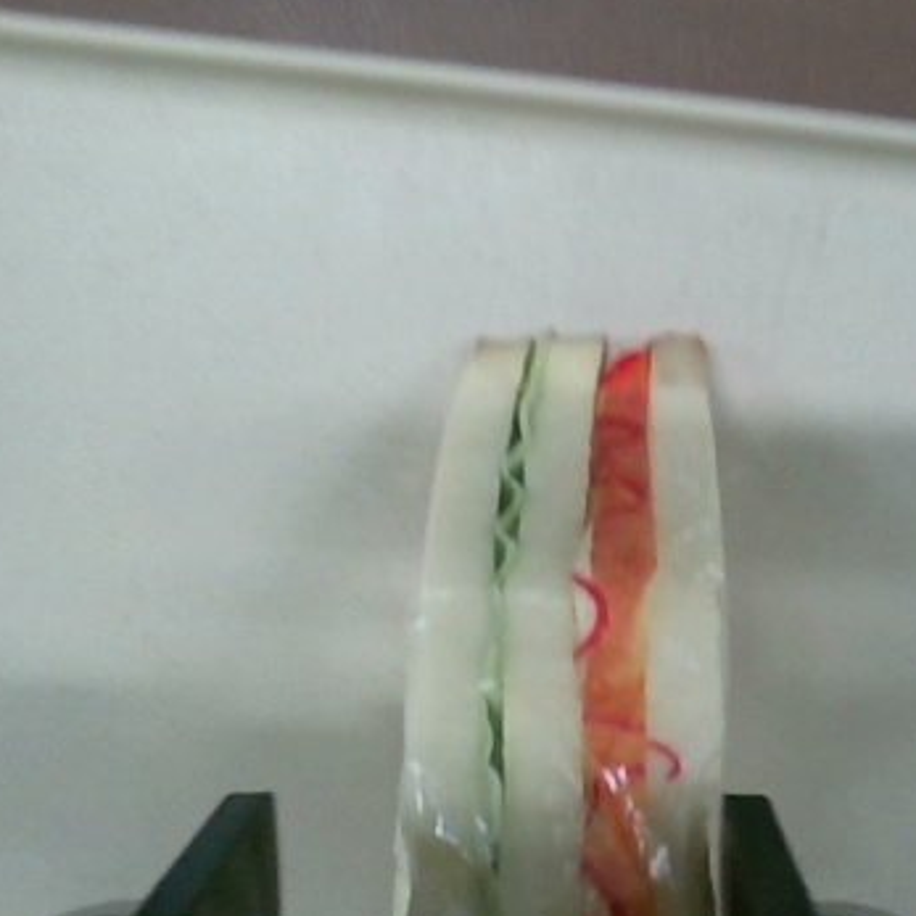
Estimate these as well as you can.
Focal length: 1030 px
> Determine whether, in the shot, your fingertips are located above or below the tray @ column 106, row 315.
Below
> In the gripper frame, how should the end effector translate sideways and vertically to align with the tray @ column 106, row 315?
3.3 in left, 3.2 in up
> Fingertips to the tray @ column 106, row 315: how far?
Approximately 5.1 in
